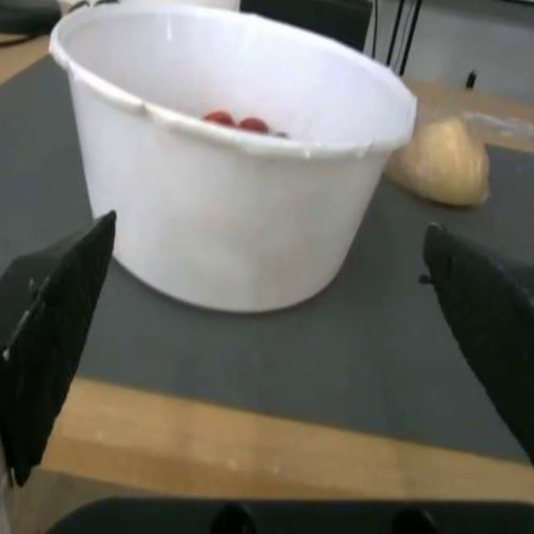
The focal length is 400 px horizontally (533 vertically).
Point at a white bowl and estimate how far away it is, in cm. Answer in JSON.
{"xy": [238, 220], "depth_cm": 19.9}
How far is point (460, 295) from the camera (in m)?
0.110
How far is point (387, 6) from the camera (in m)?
2.619
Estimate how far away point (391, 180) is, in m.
0.403
